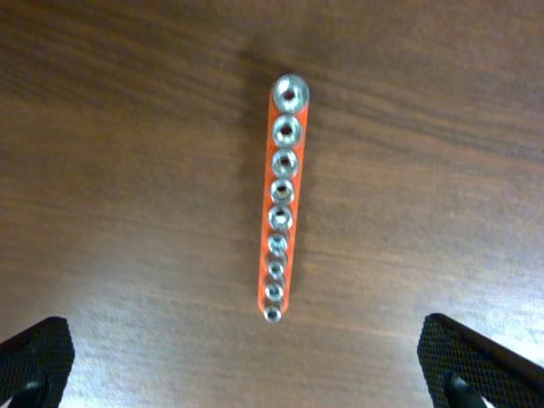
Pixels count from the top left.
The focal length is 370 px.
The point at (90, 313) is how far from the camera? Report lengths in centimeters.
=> 21.1
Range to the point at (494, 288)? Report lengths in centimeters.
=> 20.4
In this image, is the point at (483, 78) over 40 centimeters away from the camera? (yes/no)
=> No
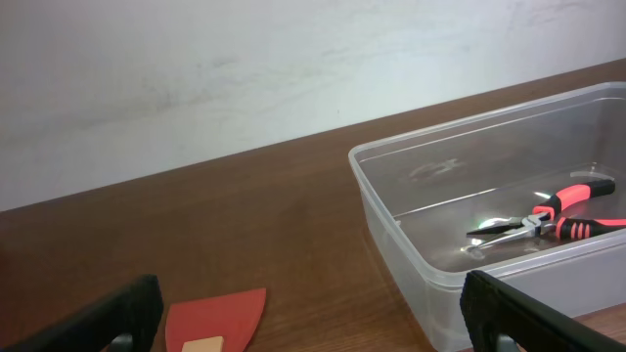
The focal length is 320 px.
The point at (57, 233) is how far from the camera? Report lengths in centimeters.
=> 48.9
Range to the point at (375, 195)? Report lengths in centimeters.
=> 25.9
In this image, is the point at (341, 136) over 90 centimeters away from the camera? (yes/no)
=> No
